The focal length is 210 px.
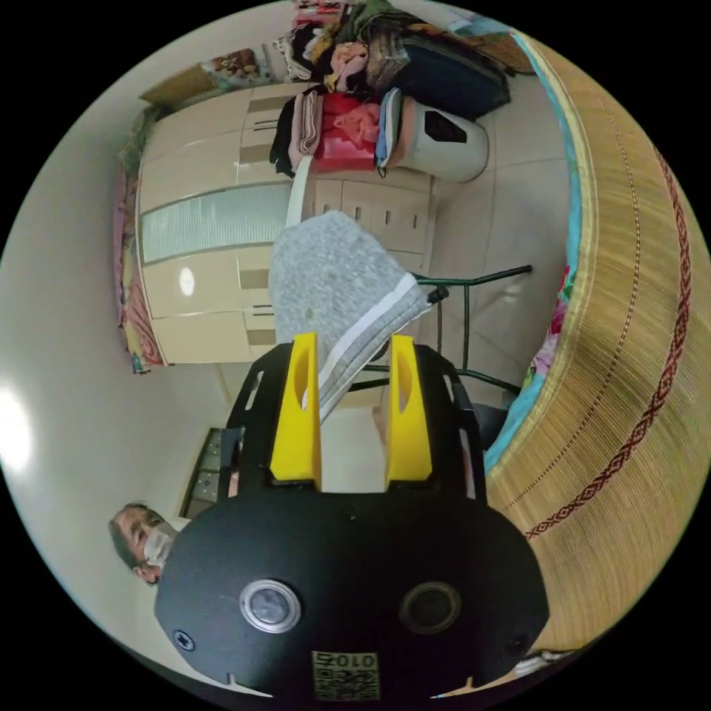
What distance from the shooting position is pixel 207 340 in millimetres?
1454

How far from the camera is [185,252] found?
3.553 feet

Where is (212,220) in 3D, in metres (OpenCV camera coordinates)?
(-0.985, -0.975, 1.015)

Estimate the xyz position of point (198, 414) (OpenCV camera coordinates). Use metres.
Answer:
(-2.486, 0.806, 2.660)

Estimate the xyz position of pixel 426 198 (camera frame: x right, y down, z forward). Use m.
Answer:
(0.472, -1.090, 1.080)

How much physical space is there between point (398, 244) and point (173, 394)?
11.254 feet

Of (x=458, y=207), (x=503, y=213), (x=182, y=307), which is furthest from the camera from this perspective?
(x=182, y=307)

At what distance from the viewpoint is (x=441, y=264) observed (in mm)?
1226

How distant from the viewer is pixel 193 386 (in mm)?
2407

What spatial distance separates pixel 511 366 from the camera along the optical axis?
76.1 cm

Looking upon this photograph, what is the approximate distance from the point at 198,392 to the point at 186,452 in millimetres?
889

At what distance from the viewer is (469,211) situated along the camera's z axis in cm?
85.1

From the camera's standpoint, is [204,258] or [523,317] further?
[204,258]

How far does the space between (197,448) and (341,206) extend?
3.30m

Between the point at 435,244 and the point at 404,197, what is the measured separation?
388mm

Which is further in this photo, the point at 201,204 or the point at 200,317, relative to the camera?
the point at 200,317

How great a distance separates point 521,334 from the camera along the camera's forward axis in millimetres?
693

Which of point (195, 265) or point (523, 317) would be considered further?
point (195, 265)

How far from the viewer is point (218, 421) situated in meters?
2.75

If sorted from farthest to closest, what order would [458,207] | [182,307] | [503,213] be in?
[182,307] → [458,207] → [503,213]

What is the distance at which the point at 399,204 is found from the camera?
42.82 inches

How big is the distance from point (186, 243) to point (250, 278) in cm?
61.3

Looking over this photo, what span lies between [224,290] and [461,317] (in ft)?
5.21
